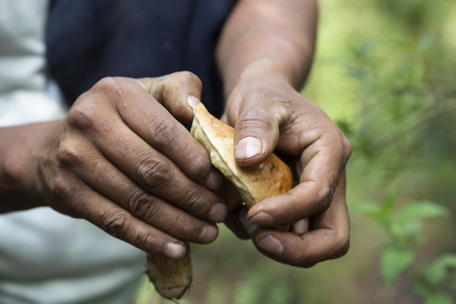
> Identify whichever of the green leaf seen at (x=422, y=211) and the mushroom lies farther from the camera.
the green leaf
